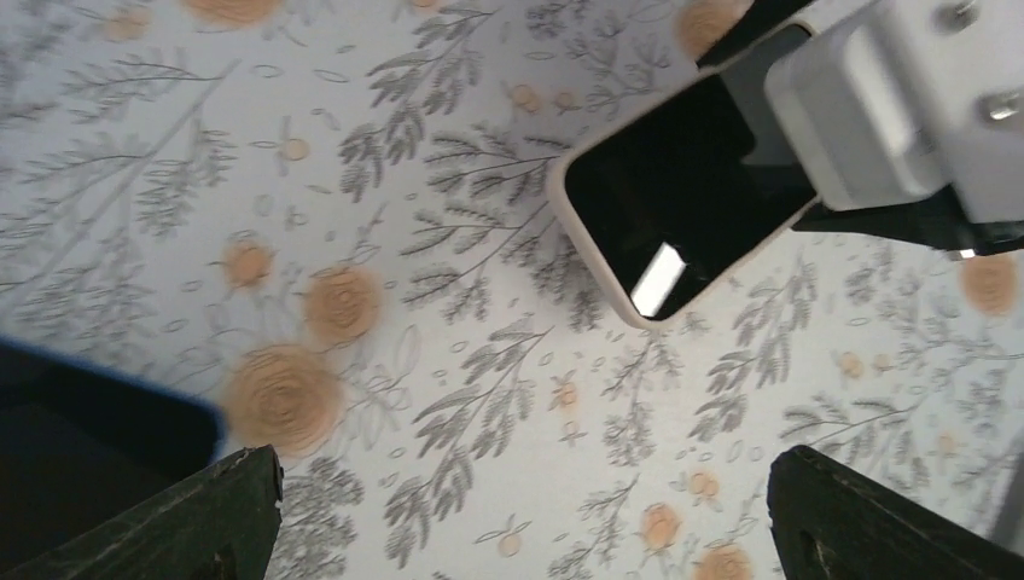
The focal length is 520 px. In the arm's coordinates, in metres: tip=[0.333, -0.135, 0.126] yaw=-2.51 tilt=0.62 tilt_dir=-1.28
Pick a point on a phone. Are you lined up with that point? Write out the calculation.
Phone: at (684, 187)
Where the gripper would land if it went straight down: (456, 416)
Gap right in the picture ≈ 0.084 m
Gap up in the picture ≈ 0.087 m
Picture right, in the arm's axes = (cos(yaw), sin(yaw)) = (cos(-2.51), sin(-2.51)) = (-0.807, -0.590)
Picture up, in the arm's axes = (-sin(yaw), cos(yaw)) = (0.590, -0.807)
Move = gap right · picture right + gap up · picture up = 0.084 · (-0.807, -0.590) + 0.087 · (0.590, -0.807) = (-0.016, -0.120) m
Goal = tip + move = (0.333, -0.135) + (-0.016, -0.120) = (0.317, -0.255) m
Length of the move = √((-0.016)² + (-0.120)²) = 0.121 m
Lined up (within 0.02 m)? 0.121 ≥ 0.02, so no
